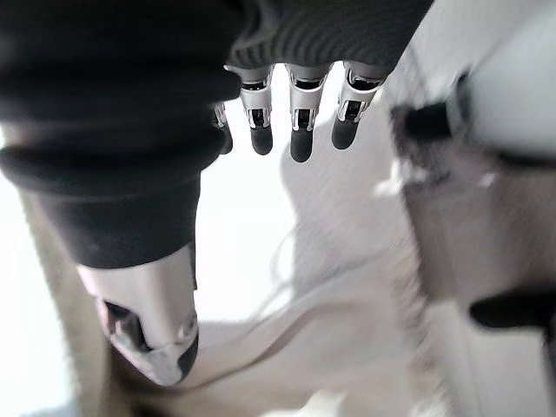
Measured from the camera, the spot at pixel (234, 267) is 13 inches away.
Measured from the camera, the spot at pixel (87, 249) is 3 inches away.
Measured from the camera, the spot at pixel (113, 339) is 3 inches away.
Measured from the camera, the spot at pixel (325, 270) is 14 inches away.
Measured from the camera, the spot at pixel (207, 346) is 12 inches away.
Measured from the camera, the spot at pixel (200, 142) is 3 inches away.
